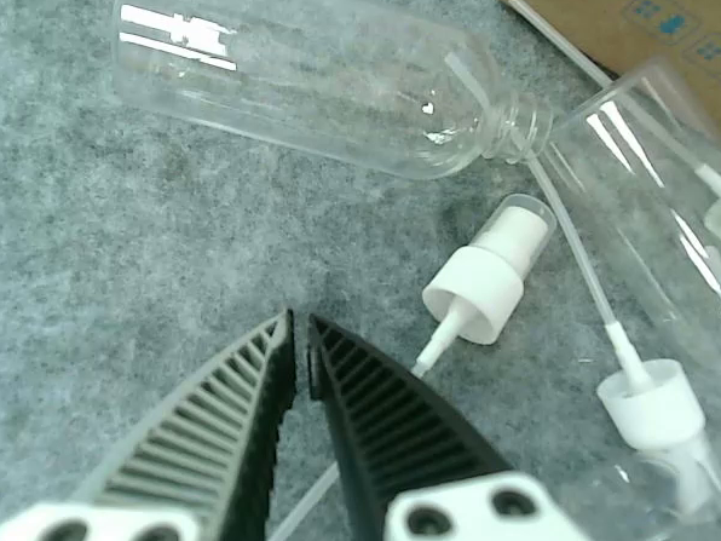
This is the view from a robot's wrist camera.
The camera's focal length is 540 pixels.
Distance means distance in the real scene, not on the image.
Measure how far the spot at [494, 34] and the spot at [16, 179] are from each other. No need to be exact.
16 cm

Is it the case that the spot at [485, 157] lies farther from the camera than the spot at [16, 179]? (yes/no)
yes

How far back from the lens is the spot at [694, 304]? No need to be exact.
16 cm

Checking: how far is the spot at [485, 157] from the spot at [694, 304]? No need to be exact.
8 cm

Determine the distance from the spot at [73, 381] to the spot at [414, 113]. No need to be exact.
13 cm

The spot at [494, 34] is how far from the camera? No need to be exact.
20 cm

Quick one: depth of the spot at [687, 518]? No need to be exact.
15 cm

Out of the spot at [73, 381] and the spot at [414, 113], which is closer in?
the spot at [73, 381]

